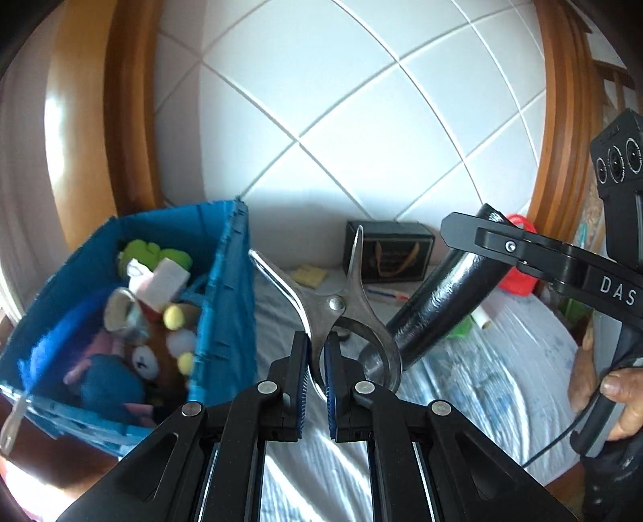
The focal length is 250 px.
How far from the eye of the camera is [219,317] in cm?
25.1

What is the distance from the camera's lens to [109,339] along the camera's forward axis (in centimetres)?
27.8

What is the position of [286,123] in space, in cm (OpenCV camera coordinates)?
(-8.8, -43.9, 61.8)

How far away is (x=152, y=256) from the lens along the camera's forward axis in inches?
21.32

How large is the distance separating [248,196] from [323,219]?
0.843 ft

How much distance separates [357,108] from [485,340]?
787 mm

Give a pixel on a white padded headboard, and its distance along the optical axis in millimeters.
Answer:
(362, 100), 597 millimeters

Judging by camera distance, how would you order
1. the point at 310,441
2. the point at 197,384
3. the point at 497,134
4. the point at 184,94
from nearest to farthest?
1. the point at 197,384
2. the point at 310,441
3. the point at 184,94
4. the point at 497,134

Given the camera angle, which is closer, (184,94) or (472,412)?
(472,412)

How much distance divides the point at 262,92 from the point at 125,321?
660mm

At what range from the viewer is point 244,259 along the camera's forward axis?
438 millimetres

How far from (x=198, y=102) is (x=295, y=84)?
0.289 metres

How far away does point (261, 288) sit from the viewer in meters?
0.774

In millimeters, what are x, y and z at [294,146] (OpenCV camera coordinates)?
(-67, -379, 661)

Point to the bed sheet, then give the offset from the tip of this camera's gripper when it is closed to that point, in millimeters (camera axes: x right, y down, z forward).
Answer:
(462, 382), offset (356, 227, 358)

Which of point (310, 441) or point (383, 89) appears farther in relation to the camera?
point (383, 89)

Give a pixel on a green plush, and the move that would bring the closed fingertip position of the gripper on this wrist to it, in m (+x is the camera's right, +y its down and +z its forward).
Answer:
(155, 253), offset (-0.426, -0.091, 0.422)

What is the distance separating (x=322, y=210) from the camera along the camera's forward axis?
78.7 cm

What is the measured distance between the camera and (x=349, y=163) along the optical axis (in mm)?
709

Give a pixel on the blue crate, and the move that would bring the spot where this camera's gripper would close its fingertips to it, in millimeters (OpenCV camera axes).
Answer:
[229,305], offset (-104, 2, 151)

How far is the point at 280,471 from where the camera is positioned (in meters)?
0.333

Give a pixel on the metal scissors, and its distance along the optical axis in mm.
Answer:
[342,309], 136 mm
